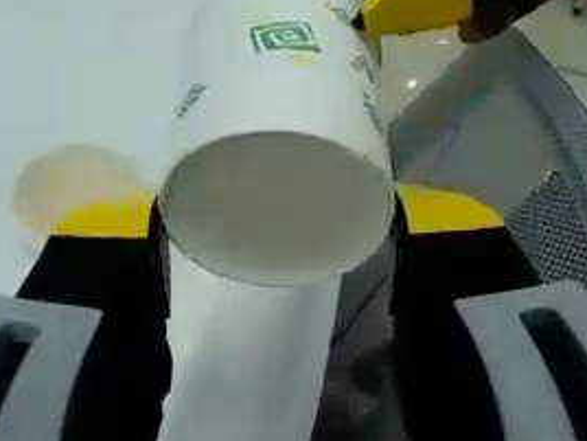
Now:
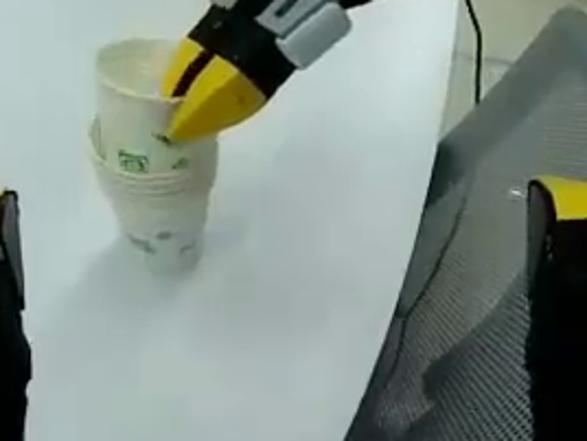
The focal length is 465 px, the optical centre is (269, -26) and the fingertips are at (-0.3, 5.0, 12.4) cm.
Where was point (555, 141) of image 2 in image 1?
[481, 161]
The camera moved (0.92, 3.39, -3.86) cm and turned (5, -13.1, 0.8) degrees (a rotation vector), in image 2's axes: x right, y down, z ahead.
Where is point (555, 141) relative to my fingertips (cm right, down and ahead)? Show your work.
Match in image 1: (481, 161)
Lens distortion: large, but it mostly cancels out here
Corrected for the turn = (481, 161) rotated by (-5, 13.1, -0.8) degrees = (645, 239)
Parallax in y = 239 − 141 = 98 px
Pixels from centre = 239 − (-26) = 265 px
Depth = (focal length × move down − pixels from centre × move ahead) ÷ parallax = (465 × 3.39 − 265 × (-3.86)) ÷ 98 = (1576.35 − (-1022.9)) ÷ 98 = 2599.25 ÷ 98 = 26.5 cm
Right of the camera ≈ 20.0 cm
Down from the camera ≈ 11.6 cm
From the fingertips = (right, down, depth) − fingertips = (20.0, 11.6, 26.5) − (-0.3, 5.0, 12.4) = (20.3, 6.6, 14.1) cm
Between the fingers? no
